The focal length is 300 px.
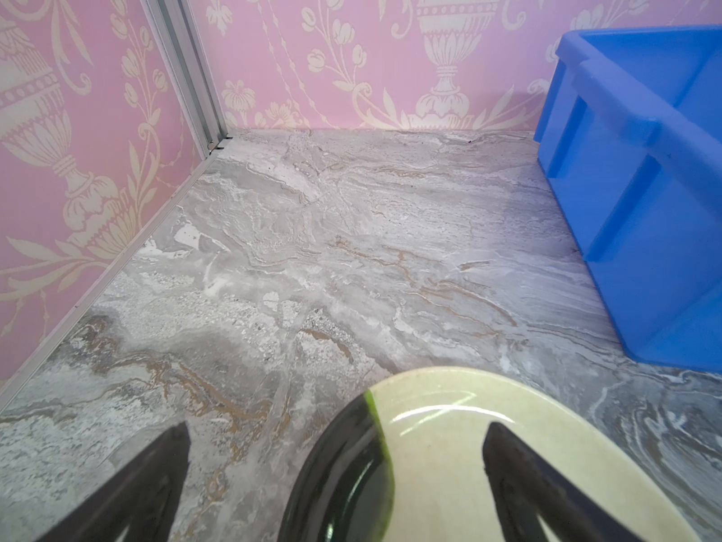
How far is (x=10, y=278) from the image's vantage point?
0.21 metres

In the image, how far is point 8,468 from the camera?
0.462 feet

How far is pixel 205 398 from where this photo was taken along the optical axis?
165 mm

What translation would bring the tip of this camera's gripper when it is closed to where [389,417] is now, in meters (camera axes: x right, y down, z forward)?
(0.021, 0.016, 0.050)

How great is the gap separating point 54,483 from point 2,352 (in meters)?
0.15

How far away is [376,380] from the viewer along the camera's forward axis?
17.3cm

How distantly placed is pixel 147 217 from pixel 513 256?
1.272 feet

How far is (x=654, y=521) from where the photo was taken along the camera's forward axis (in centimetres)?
12.5

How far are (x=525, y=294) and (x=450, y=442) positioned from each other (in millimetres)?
112

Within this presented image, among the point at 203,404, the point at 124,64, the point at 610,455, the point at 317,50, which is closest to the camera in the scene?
the point at 610,455

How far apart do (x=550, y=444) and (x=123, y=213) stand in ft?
1.33

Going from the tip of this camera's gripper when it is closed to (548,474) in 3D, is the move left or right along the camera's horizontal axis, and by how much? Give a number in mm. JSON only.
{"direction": "right", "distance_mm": 51}

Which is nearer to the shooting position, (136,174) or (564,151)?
(564,151)

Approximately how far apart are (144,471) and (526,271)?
0.23 m

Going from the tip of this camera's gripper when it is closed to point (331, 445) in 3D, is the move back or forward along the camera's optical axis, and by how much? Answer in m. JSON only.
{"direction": "forward", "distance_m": 0.037}

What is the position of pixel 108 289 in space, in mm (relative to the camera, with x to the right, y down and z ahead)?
(-193, 13, 217)

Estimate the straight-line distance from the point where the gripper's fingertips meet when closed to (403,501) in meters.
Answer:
0.06

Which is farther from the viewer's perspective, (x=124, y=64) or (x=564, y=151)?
(x=124, y=64)

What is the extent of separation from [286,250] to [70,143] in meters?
0.22

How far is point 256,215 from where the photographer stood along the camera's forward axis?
0.27 metres

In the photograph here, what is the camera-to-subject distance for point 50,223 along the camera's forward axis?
0.24m

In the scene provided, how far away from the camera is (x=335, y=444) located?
0.13 m

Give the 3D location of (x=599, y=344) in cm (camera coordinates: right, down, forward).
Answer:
(13.7, 4.0, 18.8)

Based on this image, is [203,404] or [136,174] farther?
[136,174]

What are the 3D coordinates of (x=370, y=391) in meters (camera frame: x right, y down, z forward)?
(0.004, 0.054, 0.148)

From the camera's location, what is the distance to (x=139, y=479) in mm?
70

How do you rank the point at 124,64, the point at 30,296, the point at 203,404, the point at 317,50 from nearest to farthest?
the point at 203,404, the point at 30,296, the point at 124,64, the point at 317,50
